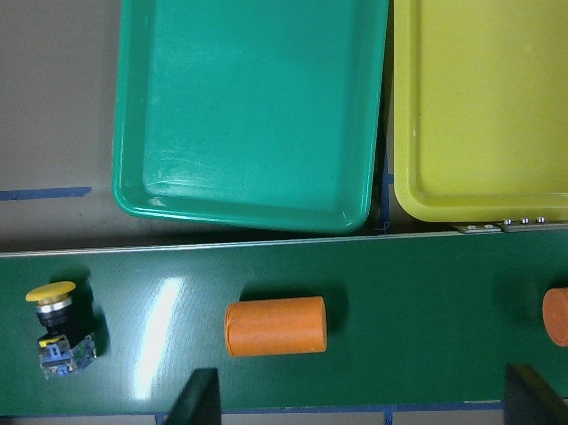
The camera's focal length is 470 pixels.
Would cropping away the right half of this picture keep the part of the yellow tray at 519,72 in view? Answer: No.
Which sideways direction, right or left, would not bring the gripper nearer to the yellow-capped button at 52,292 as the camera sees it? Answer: Right.
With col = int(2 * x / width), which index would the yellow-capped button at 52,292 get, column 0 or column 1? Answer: Column 0.
